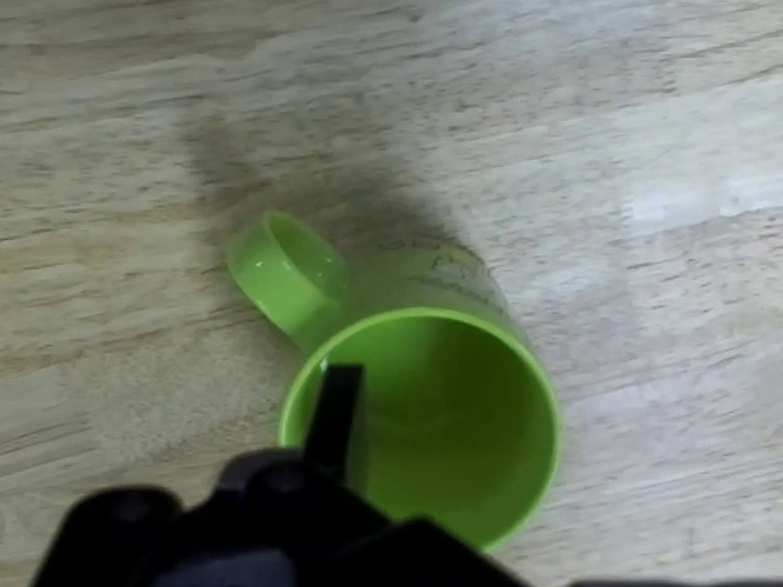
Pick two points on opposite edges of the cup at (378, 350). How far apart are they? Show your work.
Physical size ≈ 12.0 cm
Opposite edges: (229, 250), (555, 468)
Size in pixels = √((555 - 229)² + (468 - 250)²) = 392 px
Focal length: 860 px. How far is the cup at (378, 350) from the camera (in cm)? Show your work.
Distance from the camera = focal length × physical size / size in pixels = 860 × 12.0 / 392 = 26.3 cm
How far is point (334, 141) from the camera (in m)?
0.323
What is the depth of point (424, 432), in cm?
33.8
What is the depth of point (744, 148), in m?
0.335
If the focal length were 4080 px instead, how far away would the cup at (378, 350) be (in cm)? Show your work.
Distance from the camera = focal length × physical size / size in pixels = 4080 × 12.0 / 392 = 124.9 cm
